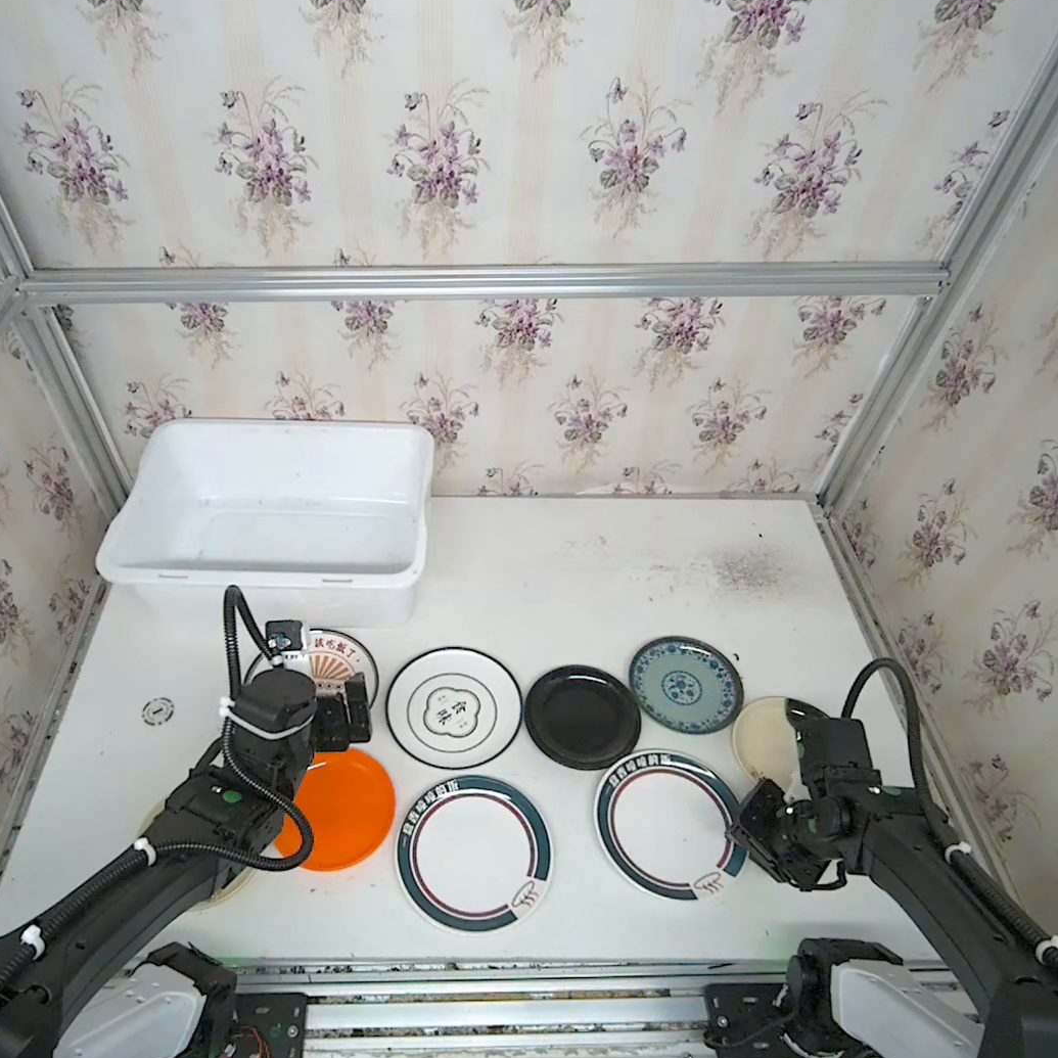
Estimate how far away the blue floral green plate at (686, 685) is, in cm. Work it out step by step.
Endpoints: (635, 654), (738, 716)
Actual size ≈ 15.3 cm
Size in the image = √((738 - 635)² + (716 - 654)²) = 120 px
Focal length ≈ 750 px
Distance = focal length × actual size / size in the image = 750 × 15.3 / 120 = 95.6 cm
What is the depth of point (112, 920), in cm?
48.0
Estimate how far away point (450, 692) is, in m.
0.993
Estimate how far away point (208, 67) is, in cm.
85.6
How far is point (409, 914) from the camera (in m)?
0.810
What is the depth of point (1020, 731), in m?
0.899
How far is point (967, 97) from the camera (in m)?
0.847
